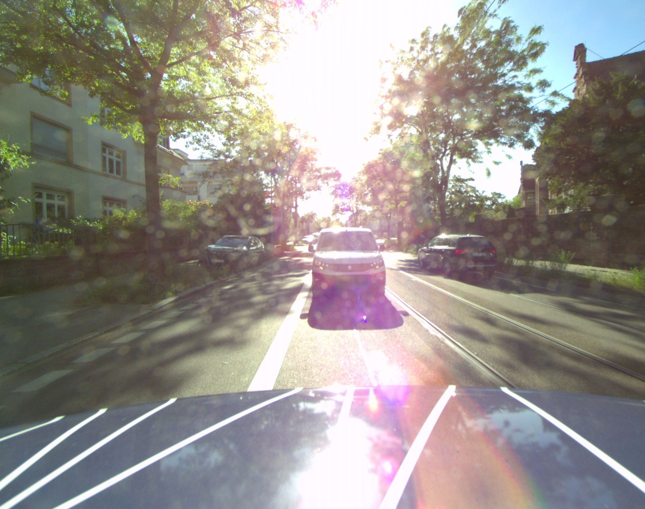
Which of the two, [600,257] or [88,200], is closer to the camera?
[600,257]

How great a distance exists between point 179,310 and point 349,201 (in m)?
73.8

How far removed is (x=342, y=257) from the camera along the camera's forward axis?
726 centimetres

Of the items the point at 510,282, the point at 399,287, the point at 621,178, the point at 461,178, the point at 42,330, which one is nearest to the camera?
the point at 42,330

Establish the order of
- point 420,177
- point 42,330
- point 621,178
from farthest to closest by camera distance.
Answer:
point 420,177, point 621,178, point 42,330

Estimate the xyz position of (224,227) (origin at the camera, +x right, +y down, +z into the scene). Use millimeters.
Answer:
(-9629, -2790, 31109)

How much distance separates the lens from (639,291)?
662 centimetres

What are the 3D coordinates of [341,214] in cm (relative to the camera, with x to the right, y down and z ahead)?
(558, -1071, 7895)

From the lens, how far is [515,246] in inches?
623

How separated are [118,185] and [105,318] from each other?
1624 cm

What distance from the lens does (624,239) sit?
955cm

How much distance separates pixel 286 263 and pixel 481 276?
11.7 meters

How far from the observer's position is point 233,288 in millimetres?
10342

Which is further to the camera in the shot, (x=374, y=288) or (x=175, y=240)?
(x=175, y=240)

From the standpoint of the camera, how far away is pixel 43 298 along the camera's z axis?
28.0ft

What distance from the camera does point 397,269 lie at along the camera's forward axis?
46.0 feet

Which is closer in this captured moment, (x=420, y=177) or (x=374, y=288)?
(x=374, y=288)

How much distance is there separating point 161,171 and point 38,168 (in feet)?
34.2

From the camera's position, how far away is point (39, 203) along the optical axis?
15.0 m

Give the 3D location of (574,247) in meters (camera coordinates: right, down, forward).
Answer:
(10.95, -0.29, 11.79)

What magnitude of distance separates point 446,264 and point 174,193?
21.2 meters

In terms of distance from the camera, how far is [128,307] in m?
7.50

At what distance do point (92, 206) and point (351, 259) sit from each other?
56.5ft
